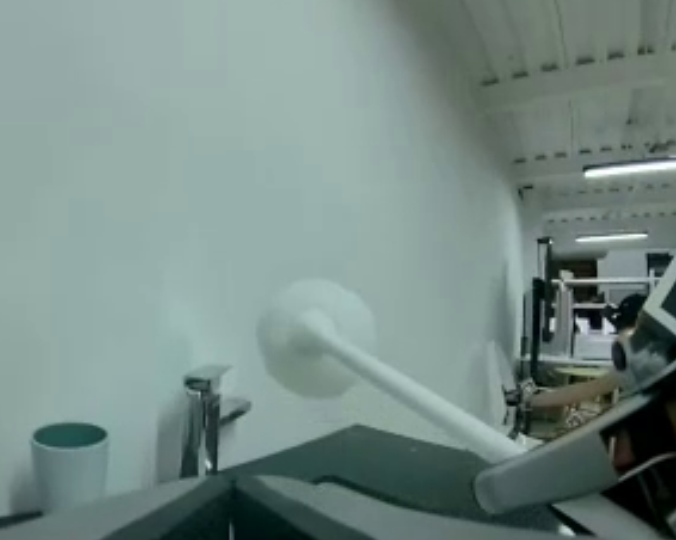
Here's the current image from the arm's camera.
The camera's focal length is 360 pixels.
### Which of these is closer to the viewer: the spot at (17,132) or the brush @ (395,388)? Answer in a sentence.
Between the spot at (17,132) and the brush @ (395,388), the one closer to the camera is the brush @ (395,388).

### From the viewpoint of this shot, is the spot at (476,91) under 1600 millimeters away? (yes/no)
No

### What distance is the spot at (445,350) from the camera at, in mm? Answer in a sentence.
The spot at (445,350) appears at a camera distance of 1687 millimeters.

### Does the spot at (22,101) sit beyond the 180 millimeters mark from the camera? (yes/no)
Yes

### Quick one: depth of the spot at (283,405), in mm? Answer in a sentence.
The distance from the camera to the spot at (283,405) is 710 millimeters.

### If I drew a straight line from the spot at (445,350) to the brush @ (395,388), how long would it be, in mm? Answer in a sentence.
The segment joining the spot at (445,350) and the brush @ (395,388) has a length of 1534 millimeters.

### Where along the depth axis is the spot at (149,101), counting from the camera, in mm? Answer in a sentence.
The camera is separated from the spot at (149,101) by 473 millimeters.

